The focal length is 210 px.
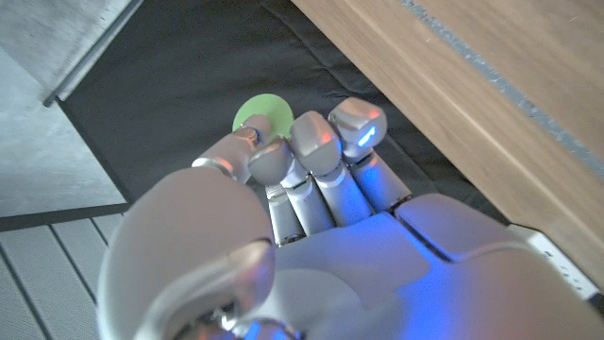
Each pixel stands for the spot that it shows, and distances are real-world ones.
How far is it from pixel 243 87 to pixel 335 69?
27.9cm

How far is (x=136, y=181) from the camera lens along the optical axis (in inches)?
28.90

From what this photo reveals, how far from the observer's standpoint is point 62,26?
27.03 inches

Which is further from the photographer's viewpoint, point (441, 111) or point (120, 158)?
point (120, 158)

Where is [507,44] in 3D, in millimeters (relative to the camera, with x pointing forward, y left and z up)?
(234, -234, 134)

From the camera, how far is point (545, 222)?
40.1cm

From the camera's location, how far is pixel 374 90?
1.866ft

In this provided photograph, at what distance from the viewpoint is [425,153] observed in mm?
545

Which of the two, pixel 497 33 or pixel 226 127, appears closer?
pixel 497 33

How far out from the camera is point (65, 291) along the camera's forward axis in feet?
3.516

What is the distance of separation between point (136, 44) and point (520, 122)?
103.1 centimetres

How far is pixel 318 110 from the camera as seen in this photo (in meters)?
0.601

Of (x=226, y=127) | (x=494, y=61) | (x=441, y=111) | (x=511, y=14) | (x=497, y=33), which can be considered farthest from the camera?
(x=226, y=127)

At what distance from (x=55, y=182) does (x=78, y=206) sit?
269 millimetres

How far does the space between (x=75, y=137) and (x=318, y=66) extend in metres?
1.139

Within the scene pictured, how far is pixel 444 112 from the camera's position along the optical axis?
1.329 ft

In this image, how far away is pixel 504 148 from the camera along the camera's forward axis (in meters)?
0.349

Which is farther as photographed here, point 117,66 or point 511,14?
point 117,66

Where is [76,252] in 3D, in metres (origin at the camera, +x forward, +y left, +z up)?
(1.159, 1.217, -0.390)

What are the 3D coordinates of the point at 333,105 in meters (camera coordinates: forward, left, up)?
(0.594, -0.102, 0.183)

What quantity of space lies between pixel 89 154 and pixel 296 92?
1156 mm

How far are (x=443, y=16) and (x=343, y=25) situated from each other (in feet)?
0.830

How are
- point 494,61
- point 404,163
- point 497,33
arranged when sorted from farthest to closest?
point 404,163
point 494,61
point 497,33
